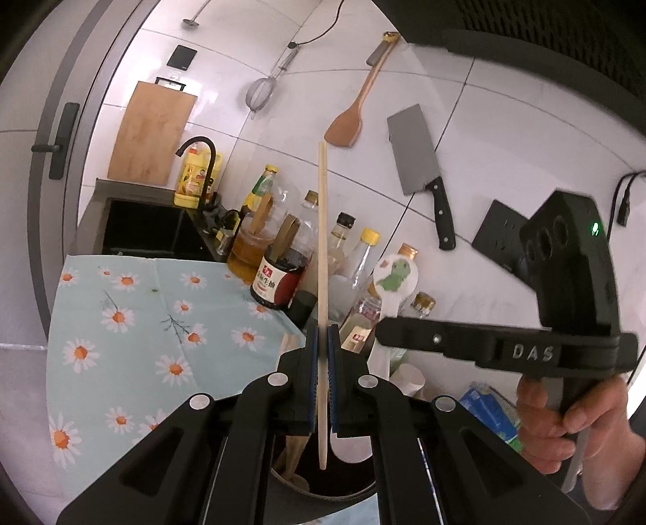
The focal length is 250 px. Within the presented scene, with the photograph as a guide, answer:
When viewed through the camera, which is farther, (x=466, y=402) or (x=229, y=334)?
(x=229, y=334)

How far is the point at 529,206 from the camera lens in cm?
28.0

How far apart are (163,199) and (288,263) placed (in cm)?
64.0

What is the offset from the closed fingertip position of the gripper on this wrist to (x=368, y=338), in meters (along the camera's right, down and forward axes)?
(0.073, 0.078, 0.271)

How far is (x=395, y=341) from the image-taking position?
14.2 centimetres

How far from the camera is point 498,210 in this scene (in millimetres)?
313

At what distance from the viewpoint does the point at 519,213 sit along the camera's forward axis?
0.947 feet

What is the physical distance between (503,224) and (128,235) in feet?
3.461

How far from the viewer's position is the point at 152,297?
370 mm

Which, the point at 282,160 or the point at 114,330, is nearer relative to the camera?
the point at 114,330

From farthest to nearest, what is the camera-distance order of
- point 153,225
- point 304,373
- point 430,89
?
point 153,225 > point 430,89 > point 304,373

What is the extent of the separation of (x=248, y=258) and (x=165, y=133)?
1.987 feet

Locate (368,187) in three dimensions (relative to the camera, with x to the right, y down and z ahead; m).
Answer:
(0.089, -0.168, 0.480)

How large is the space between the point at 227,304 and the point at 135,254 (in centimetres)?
56.3

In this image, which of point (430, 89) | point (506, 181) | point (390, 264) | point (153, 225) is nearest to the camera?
point (390, 264)

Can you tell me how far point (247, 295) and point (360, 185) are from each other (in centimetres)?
33.7

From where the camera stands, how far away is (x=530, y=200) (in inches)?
10.98

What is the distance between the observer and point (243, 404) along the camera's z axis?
0.066 m

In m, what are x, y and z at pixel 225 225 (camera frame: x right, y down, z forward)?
(-0.299, -0.134, 0.703)

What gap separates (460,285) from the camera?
1.188ft

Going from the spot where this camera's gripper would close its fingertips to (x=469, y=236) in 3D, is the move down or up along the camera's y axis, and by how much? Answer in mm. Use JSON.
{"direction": "up", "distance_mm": 89}

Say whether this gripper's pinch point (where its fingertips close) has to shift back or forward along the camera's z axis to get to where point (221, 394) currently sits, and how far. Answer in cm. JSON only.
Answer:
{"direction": "forward", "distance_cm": 15.4}

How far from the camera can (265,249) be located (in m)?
0.516

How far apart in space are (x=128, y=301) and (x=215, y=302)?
0.176 m

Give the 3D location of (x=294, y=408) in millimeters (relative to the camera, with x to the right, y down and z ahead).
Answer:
(-10, 44, 70)

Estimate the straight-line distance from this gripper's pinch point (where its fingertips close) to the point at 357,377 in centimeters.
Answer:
5.0
